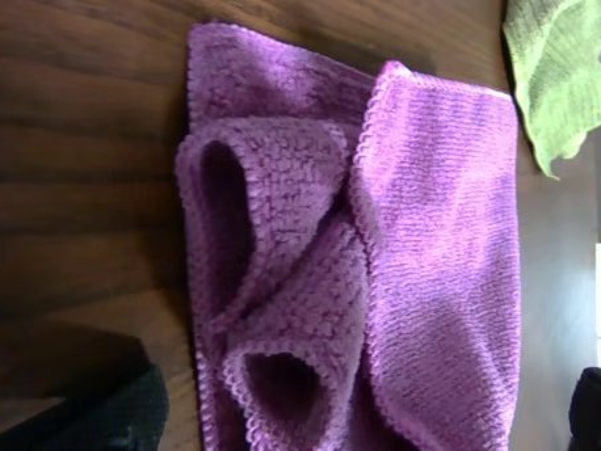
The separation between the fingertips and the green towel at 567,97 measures 39.1cm.
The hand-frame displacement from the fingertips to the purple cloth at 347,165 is 0.4cm to the left, 3.8cm up and 4.2cm forward.
